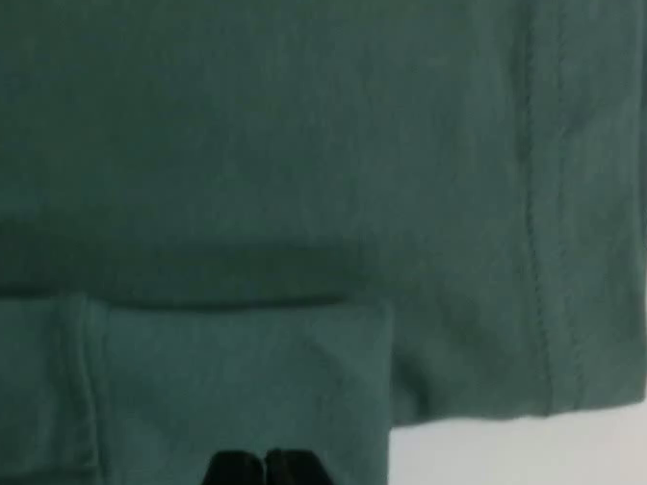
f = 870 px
In this image, the depth of the point at (66, 131) is roughly 19 centimetres.
Measured from the camera, the hem located at (575, 215) is 22 centimetres away.
From the viewpoint of this photo, the point at (373, 73) is 20 centimetres away.
Along the camera's viewing axis, the point at (276, 216) is 20 centimetres out.
The hem located at (575, 215) and the point at (276, 216) sit about 7 centimetres from each other.
